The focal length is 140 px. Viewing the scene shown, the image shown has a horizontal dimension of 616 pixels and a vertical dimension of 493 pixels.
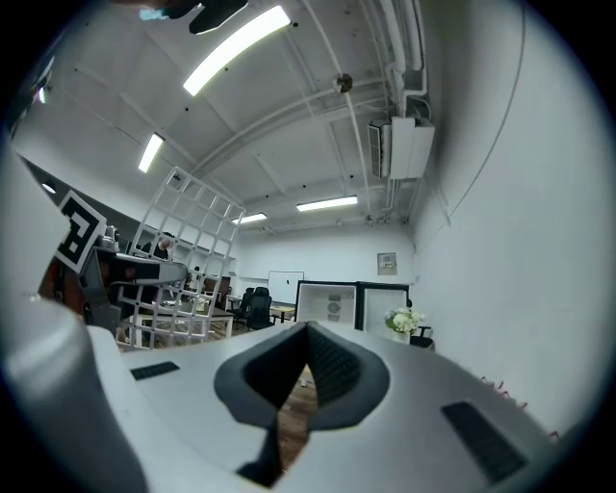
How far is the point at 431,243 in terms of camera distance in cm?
213.4

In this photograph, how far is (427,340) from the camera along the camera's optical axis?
5.334ft

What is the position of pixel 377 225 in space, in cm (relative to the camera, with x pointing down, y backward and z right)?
(-53.5, -365.2, 185.3)

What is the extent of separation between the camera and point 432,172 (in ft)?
5.83

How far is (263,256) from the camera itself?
4.75m

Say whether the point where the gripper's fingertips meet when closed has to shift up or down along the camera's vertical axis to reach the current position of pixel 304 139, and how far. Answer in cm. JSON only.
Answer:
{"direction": "up", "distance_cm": 183.4}

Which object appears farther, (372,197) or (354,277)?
(354,277)

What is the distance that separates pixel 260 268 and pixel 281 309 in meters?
1.91

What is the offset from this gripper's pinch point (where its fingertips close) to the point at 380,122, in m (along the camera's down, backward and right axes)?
(-1.520, -1.206, 0.864)

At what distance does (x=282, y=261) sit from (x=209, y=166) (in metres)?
3.19

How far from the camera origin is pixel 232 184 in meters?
3.21

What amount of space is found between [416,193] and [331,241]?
7.820ft

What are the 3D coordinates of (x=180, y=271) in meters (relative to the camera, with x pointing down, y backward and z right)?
(0.037, -0.169, -0.186)

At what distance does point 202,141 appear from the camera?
2.06 meters

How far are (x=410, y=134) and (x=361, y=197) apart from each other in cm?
185.7

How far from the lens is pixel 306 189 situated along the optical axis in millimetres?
3248

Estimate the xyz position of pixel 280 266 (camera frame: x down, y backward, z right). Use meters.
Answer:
(0.631, -4.381, -0.864)

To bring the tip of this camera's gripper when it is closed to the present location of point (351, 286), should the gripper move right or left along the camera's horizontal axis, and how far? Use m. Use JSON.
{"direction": "right", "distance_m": 0.264}

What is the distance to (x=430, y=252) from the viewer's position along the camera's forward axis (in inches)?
85.41

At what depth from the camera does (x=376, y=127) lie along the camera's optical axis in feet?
4.29

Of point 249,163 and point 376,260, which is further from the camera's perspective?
point 376,260

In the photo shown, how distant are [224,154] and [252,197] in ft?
4.75

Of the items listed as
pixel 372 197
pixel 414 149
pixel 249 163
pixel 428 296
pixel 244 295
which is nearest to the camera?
pixel 414 149

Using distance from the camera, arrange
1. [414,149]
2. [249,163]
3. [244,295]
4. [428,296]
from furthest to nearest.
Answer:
[244,295], [249,163], [428,296], [414,149]

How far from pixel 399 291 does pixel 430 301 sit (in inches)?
84.50

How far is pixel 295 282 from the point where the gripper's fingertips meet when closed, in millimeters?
4015

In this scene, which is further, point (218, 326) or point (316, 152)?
point (218, 326)
